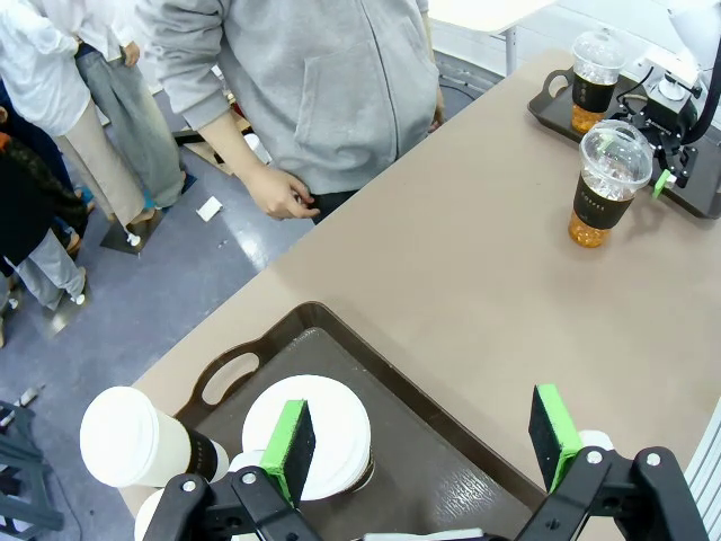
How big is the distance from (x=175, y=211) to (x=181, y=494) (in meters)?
2.163

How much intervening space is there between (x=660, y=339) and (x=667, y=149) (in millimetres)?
246

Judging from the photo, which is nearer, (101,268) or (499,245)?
(499,245)

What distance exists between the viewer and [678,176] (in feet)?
1.308

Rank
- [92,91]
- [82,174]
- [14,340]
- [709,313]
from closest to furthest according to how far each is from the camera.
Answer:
[709,313] < [92,91] < [82,174] < [14,340]

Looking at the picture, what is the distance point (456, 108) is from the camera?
2167 millimetres

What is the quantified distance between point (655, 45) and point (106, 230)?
10.184 ft

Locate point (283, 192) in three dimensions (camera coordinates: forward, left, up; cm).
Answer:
(66.1, 12.8, 14.0)

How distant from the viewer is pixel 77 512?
1.193 meters

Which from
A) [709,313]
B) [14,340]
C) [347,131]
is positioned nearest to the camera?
[709,313]

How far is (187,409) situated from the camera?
1.446ft

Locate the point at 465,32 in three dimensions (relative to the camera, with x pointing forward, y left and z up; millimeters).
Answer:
(2228, -675, 1560)

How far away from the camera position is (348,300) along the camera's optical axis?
516 mm

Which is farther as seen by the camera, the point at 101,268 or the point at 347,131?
the point at 101,268

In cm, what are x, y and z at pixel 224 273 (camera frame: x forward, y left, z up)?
(171.0, 58.8, 1.4)

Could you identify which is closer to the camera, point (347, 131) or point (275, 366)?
point (275, 366)

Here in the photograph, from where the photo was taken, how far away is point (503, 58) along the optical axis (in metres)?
2.170

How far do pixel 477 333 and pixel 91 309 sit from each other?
6.452ft

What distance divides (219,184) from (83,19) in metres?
1.125

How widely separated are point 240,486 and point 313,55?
57.0cm

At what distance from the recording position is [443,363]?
1.480ft

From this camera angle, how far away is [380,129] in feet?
2.101

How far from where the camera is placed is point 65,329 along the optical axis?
171.1cm
